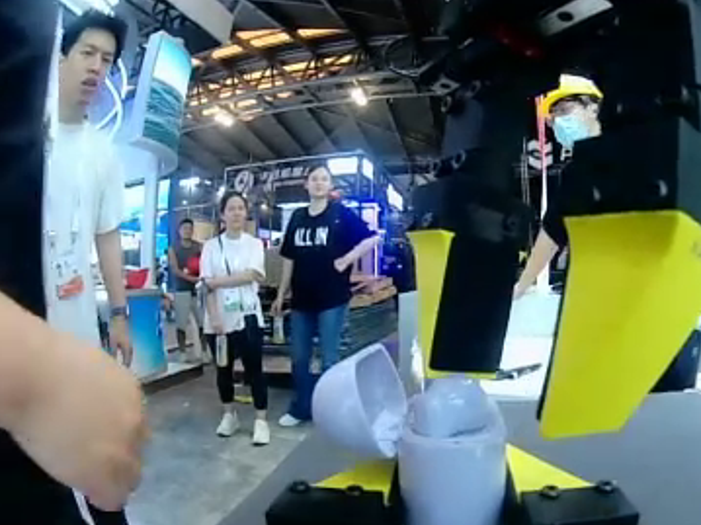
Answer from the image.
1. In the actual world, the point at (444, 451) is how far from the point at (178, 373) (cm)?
358.0
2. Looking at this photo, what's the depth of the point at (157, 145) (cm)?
329.2
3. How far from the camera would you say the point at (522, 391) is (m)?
0.717
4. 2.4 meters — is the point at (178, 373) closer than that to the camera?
Nope
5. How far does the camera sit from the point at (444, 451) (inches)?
2.7
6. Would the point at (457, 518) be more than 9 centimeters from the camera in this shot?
Nope
